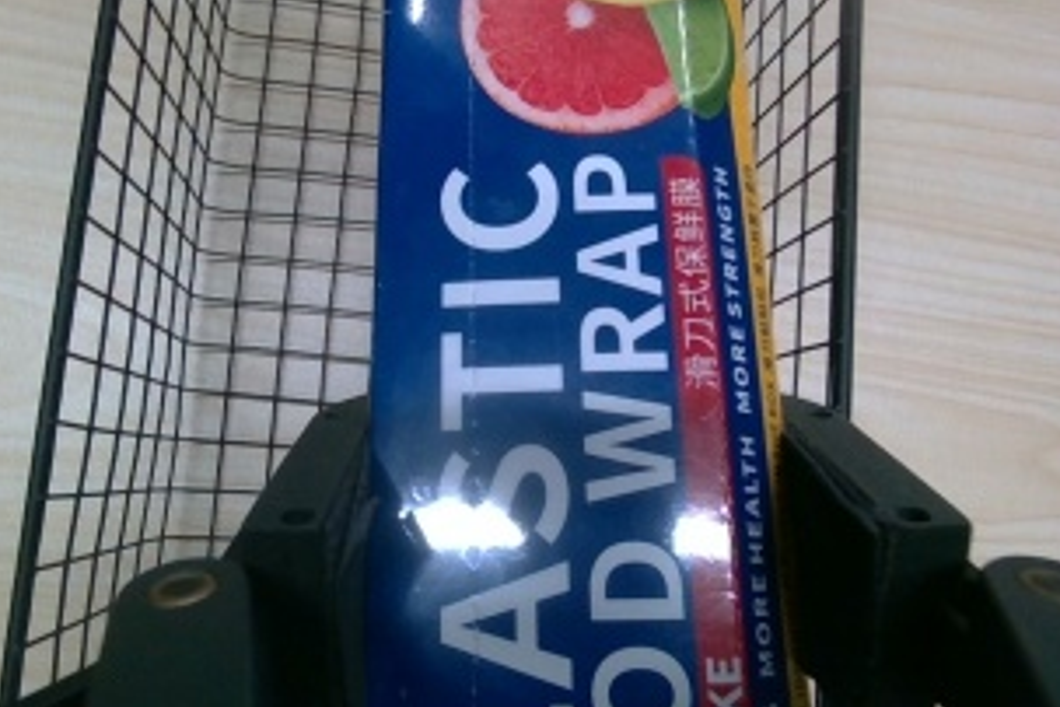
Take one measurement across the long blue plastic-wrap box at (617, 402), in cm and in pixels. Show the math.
Physical span ≈ 4.3 cm
Endpoints: (372, 402), (760, 402)
Apparent span = 760 − 372 = 388 px
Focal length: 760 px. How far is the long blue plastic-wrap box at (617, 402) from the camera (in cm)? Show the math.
Depth = focal length × physical span ÷ apparent span = 760 × 4.3 ÷ 388 = 8.4 cm
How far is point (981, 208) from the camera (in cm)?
24.6
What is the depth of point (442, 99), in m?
0.091
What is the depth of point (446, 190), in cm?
8.8
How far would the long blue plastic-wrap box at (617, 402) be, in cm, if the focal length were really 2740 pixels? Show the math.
Depth = focal length × physical span ÷ apparent span = 2740 × 4.3 ÷ 388 = 30.4 cm
